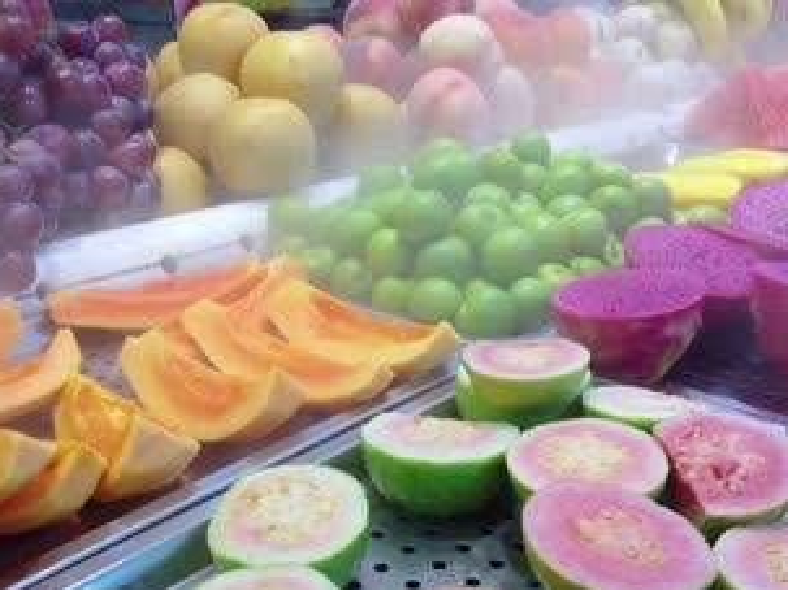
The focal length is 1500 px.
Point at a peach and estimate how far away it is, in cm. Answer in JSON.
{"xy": [461, 48], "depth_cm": 120.8}
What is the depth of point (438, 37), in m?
1.217
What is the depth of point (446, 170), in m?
0.949
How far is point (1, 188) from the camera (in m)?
0.842
